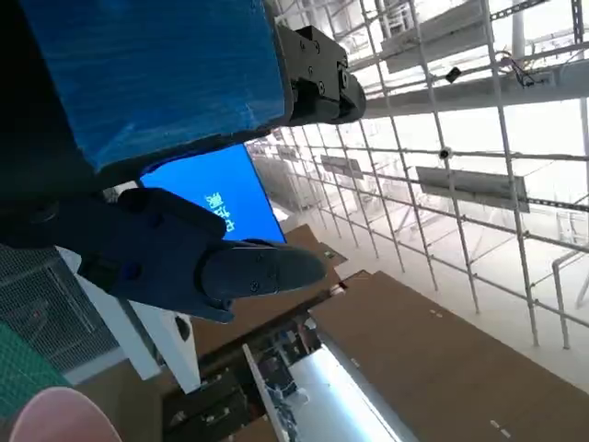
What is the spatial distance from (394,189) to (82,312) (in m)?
4.011

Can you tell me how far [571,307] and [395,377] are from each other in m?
1.469

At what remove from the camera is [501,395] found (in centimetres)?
230.1

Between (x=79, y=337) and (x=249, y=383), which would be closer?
(x=79, y=337)

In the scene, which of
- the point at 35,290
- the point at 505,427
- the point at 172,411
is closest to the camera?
the point at 35,290

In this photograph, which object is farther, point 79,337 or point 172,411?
point 172,411

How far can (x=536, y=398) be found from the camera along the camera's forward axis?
2233 mm

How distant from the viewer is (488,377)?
2.437m

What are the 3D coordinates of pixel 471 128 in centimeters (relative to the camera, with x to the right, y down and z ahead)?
(158.2, -84.2, 318.0)

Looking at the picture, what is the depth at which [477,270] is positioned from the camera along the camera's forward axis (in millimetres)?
3537

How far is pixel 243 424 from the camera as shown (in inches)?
109.37

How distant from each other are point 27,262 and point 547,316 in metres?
3.418

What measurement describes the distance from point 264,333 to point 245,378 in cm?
47.0

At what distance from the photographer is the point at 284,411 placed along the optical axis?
2951mm

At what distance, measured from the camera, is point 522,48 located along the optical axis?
2376mm

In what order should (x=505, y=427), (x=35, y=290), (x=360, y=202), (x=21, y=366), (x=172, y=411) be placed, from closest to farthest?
(x=21, y=366) → (x=35, y=290) → (x=505, y=427) → (x=172, y=411) → (x=360, y=202)

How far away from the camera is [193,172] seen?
1070mm

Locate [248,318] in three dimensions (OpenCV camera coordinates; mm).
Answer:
(-428, 913, 3483)

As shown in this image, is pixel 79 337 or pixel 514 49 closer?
pixel 79 337

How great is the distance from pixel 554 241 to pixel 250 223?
283.4cm

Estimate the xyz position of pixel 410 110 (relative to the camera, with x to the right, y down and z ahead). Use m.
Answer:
(1.142, -1.101, 3.494)

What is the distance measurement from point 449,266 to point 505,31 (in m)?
2.248

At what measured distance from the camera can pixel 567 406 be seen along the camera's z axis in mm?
2146
